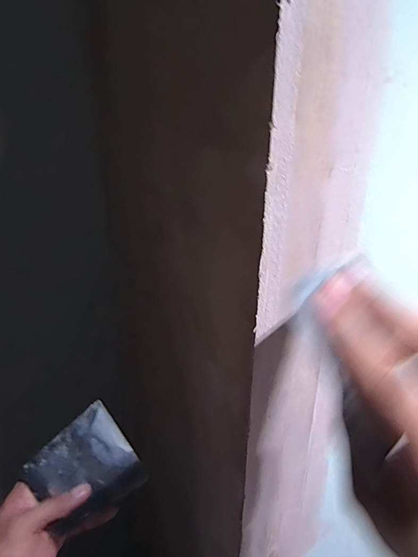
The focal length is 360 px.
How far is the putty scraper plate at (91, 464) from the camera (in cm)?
37.3
